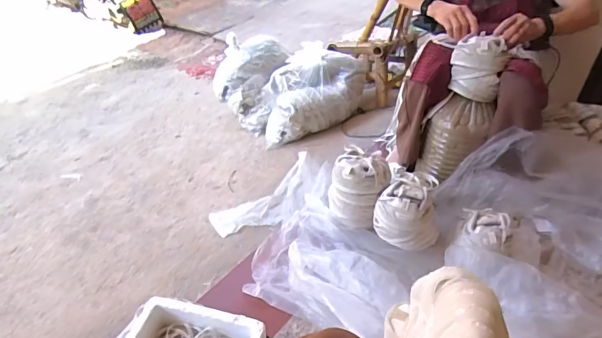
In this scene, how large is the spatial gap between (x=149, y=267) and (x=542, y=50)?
132.1 centimetres

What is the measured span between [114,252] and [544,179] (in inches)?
50.70

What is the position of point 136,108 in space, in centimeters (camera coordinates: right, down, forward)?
(-77.0, -28.4, 194.1)

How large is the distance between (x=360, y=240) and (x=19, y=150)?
1516 mm

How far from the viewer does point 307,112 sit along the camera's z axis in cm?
157.6

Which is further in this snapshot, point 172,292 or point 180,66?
point 180,66

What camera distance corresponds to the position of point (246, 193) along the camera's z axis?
142.1 centimetres

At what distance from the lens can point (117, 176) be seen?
1497mm

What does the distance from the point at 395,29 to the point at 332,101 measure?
0.473 meters

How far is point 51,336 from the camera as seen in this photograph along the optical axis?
1042 mm

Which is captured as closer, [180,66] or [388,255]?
[388,255]

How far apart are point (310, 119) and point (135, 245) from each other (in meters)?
0.760

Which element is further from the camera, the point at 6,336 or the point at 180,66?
the point at 180,66

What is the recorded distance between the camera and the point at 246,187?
1435mm

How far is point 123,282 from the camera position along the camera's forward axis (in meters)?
1.172

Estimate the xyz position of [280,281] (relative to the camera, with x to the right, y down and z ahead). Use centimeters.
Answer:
(-5.2, 28.9, 106.8)

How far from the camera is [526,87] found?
3.397 ft

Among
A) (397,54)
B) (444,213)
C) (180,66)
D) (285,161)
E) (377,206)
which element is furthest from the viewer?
(180,66)

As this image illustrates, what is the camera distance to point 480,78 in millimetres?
1082

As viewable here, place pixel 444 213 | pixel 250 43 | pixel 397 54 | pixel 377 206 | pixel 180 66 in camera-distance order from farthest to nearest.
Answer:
pixel 180 66 → pixel 397 54 → pixel 250 43 → pixel 444 213 → pixel 377 206

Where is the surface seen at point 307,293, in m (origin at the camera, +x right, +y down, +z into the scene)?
(0.014, 0.274, 0.911)

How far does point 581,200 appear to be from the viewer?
116.1 centimetres

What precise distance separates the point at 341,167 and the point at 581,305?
0.592m
